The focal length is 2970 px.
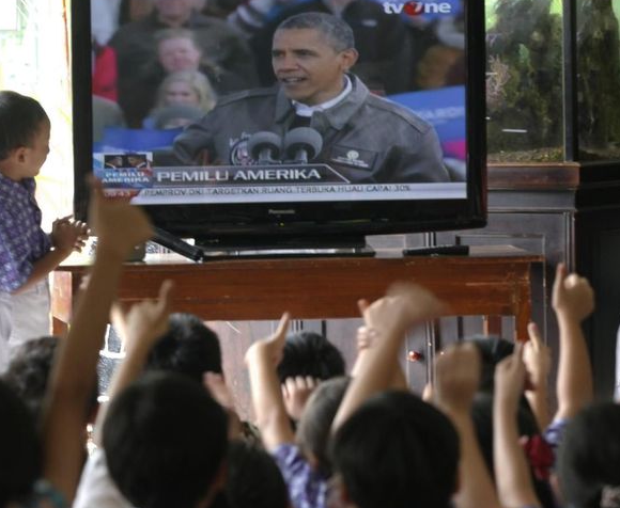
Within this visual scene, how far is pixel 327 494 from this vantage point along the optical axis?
4.16 m

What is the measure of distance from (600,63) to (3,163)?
9.32ft

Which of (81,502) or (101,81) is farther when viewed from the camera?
(101,81)

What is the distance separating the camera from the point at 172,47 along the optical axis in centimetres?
856

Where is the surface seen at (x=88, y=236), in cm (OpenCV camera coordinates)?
(-61, -5, 819)

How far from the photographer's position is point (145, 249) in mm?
8546

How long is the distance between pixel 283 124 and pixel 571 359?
3.69 m

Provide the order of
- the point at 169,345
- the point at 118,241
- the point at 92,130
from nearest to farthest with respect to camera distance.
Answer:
the point at 118,241 → the point at 169,345 → the point at 92,130

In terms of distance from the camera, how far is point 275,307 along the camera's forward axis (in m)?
8.21

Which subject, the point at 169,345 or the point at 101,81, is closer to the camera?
the point at 169,345

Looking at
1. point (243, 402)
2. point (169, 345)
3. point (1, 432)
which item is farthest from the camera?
point (243, 402)

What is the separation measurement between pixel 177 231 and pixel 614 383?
2.16m

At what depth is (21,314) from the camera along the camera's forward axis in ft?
26.1

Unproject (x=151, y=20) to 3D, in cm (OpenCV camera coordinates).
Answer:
(-46, -67, 855)

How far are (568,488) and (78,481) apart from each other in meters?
0.98

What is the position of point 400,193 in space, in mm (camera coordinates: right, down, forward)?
(261, -175, 8610)

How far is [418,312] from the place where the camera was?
4.11 metres

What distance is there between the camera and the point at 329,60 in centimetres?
856

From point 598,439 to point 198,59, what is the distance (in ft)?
16.2

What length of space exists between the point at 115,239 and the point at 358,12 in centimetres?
479

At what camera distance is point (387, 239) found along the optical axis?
397 inches

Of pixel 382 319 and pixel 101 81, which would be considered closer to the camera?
pixel 382 319

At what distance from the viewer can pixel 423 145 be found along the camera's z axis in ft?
28.2
